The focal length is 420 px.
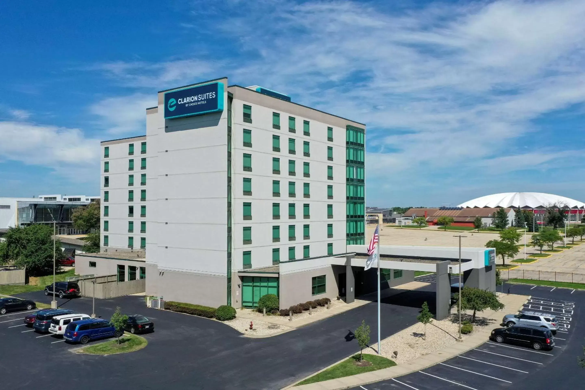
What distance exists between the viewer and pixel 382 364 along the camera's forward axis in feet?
103

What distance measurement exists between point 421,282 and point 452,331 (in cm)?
3212

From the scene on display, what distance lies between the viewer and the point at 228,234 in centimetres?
4894

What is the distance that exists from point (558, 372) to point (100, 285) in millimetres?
51723

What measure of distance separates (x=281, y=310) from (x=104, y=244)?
47.4 metres

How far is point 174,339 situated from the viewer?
37.8 m

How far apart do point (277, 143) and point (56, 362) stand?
111 ft

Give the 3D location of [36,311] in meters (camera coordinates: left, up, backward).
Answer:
(28.01, -12.80, -46.47)

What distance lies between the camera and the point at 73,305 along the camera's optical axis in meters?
52.0

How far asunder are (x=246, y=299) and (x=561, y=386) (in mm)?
32511

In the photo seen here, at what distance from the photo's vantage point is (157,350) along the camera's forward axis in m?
34.4

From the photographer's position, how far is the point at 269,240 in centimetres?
5394

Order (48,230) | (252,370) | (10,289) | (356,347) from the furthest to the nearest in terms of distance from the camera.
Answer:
(48,230) → (10,289) → (356,347) → (252,370)

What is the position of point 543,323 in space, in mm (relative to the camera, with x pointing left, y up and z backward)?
(-23894, -12271, -40469)

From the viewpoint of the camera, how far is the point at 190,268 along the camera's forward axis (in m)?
51.8

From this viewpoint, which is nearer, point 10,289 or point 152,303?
point 152,303

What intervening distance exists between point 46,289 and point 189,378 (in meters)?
41.2

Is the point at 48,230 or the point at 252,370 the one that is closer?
the point at 252,370

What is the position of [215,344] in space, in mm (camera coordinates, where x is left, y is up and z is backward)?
(6624, -12854, -36562)

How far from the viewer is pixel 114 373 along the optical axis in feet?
95.9

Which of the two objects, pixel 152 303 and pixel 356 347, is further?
pixel 152 303

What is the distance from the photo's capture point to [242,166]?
1992 inches

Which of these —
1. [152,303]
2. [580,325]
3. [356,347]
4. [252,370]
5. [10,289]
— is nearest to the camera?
[252,370]
